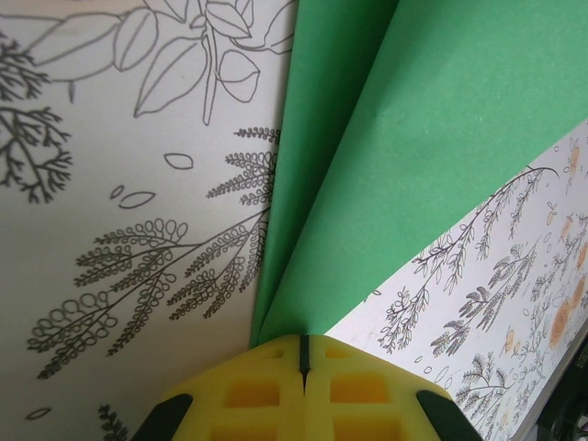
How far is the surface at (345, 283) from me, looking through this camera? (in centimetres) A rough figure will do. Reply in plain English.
Looking through the camera, the surface at (345, 283) is about 9 centimetres away.
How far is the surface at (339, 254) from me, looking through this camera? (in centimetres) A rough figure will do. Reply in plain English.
Looking through the camera, the surface at (339, 254) is about 9 centimetres away.
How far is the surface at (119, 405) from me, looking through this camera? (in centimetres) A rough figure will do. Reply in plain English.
Looking through the camera, the surface at (119, 405) is about 7 centimetres away.
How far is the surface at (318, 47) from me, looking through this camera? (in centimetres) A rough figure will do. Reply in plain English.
Looking through the camera, the surface at (318, 47) is about 8 centimetres away.
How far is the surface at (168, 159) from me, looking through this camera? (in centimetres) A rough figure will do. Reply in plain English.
Looking through the camera, the surface at (168, 159) is about 7 centimetres away.
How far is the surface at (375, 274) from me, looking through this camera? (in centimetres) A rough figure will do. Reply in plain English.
Looking through the camera, the surface at (375, 274) is about 10 centimetres away.
